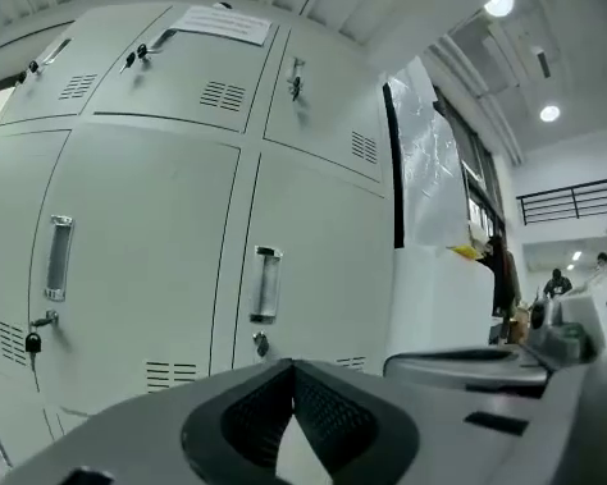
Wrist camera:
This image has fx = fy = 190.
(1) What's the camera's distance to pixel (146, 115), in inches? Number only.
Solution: 8.9
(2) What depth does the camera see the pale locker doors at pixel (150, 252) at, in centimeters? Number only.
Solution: 20.8
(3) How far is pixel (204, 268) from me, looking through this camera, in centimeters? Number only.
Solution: 23.6
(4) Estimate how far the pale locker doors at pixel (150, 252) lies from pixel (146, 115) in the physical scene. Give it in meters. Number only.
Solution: 0.224
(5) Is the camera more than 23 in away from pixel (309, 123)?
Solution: no
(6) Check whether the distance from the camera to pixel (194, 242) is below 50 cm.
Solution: yes
